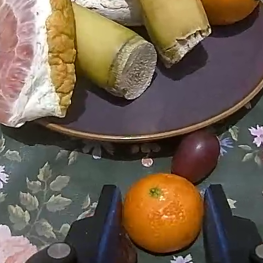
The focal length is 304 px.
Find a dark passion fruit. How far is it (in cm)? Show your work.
Pixel: (196, 151)
Opposite edges: (178, 145), (216, 164)
Span in pixels = sqrt((216 - 178)^2 + (164 - 145)^2) = 42 px
True span ≈ 2.0 cm
Distance = focal length * true span / span in pixels = 304 * 2.0 / 42 = 14.5 cm
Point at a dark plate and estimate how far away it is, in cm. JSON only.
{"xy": [243, 76], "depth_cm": 17.3}
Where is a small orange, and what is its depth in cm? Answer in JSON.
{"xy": [163, 212], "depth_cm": 11.0}
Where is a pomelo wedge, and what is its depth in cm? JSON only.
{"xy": [26, 41], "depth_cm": 13.1}
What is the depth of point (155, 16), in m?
0.16
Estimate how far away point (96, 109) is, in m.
0.16
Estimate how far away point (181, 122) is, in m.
0.15
